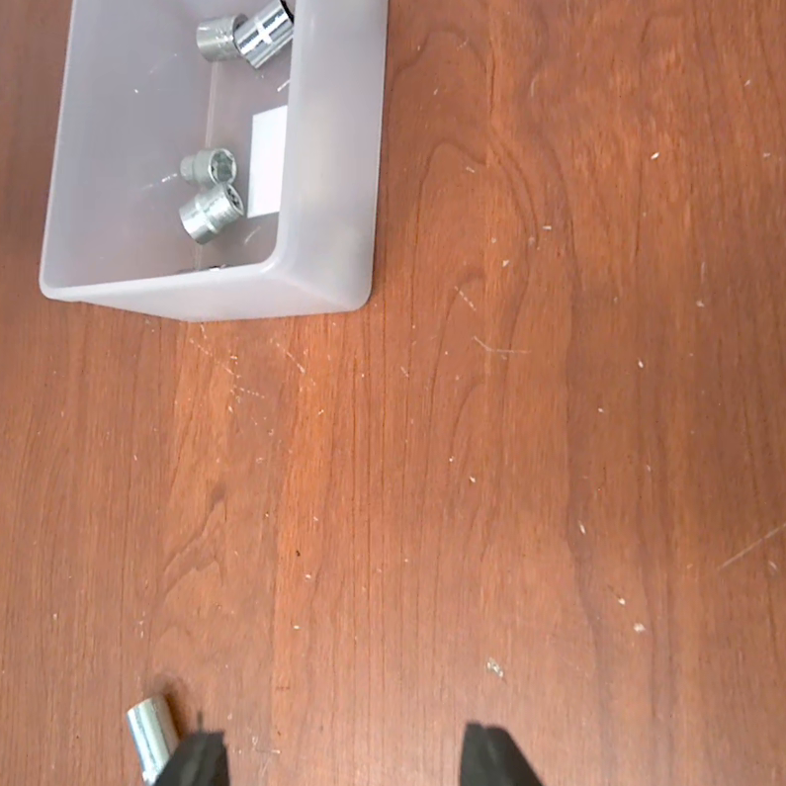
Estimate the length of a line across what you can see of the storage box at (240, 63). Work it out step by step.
Physical span ≈ 12.3 cm
Endpoints: (67, 53), (383, 73)
Span in the image = √((383 − 67)² + (73 − 53)²) = 317 px
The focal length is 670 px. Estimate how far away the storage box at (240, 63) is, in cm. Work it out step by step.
Distance = focal length × physical span ÷ span in the image = 670 × 12.3 ÷ 317 = 26.0 cm
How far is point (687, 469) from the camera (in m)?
0.199
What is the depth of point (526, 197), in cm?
23.4
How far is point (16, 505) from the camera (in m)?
0.351
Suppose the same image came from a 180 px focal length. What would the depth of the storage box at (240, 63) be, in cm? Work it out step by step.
Distance = focal length × physical span ÷ span in the image = 180 × 12.3 ÷ 317 = 7.0 cm
